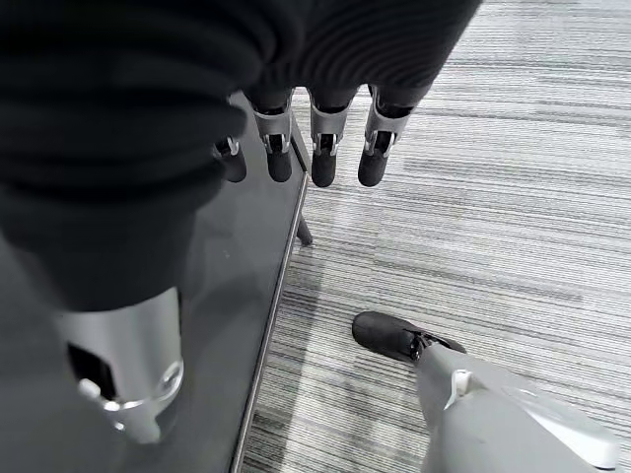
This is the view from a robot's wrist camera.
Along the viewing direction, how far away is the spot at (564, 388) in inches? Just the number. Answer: 18.6
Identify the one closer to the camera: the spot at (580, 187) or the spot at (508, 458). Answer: spot at (508, 458)
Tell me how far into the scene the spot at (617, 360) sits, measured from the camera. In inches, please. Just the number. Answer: 18.3
